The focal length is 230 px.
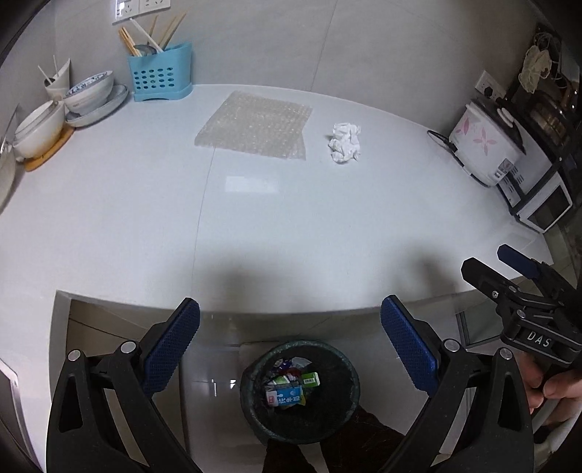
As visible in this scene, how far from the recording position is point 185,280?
216mm

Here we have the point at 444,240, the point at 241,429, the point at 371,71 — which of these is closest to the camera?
the point at 444,240

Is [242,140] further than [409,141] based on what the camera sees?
No

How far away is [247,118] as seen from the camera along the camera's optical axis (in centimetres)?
38.6

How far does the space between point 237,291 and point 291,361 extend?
568 millimetres

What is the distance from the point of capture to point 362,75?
1.540ft

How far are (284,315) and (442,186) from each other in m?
0.445

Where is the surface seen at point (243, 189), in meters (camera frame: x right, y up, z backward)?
(-0.064, 0.062, -0.294)

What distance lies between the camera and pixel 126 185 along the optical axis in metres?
0.262

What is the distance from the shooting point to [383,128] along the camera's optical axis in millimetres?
492

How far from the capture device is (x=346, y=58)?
1.400 ft

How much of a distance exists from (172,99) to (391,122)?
571mm

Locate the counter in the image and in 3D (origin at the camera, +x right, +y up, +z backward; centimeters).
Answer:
(145, 218), at (-18.4, 2.3, -24.2)

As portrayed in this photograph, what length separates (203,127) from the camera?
351 mm

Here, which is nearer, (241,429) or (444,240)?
(444,240)

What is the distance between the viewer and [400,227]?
316 millimetres

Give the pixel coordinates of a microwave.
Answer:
(540,198)

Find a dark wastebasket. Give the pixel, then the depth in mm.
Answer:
(299,392), 582 mm

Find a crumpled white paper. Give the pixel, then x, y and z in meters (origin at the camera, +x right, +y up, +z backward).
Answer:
(345, 142), at (0.093, 0.161, -0.356)

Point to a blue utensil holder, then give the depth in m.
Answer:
(160,74), 0.345 m

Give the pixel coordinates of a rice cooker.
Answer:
[487,143]

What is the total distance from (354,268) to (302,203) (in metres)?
0.109

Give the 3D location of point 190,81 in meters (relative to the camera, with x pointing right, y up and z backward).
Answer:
(-0.261, 0.407, -0.446)
